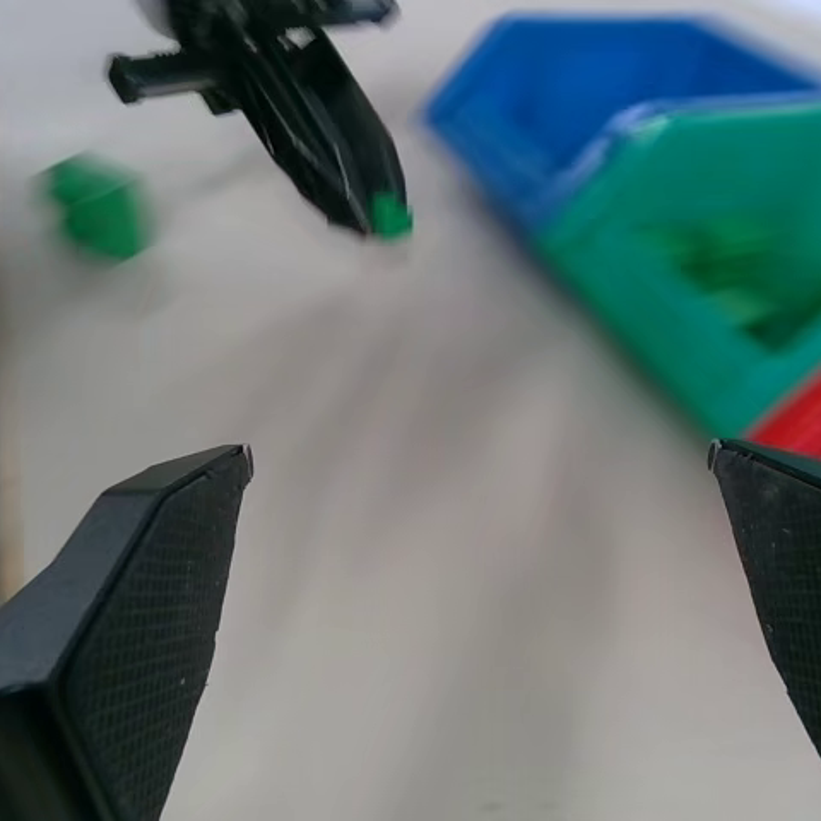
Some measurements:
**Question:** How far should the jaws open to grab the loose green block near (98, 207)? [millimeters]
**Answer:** 32mm.

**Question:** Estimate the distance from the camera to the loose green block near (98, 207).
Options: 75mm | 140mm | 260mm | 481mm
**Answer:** 260mm

